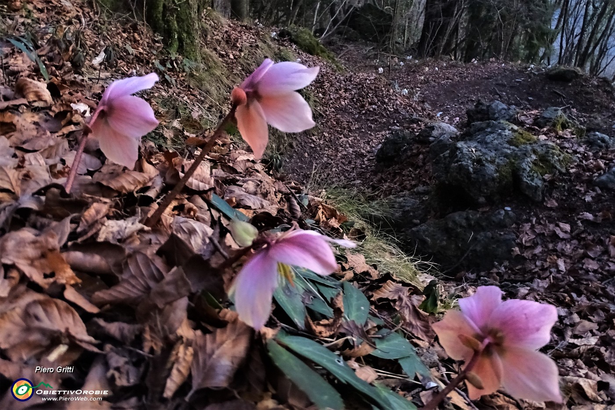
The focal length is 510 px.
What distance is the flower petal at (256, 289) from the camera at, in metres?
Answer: 0.215 metres
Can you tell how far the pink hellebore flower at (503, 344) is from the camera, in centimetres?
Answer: 23.1 centimetres
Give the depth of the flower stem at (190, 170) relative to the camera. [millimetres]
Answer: 279 millimetres
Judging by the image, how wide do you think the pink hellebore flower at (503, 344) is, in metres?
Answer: 0.063 metres
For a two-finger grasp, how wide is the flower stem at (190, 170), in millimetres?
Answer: 4 millimetres
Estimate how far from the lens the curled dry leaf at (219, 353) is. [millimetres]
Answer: 234 millimetres
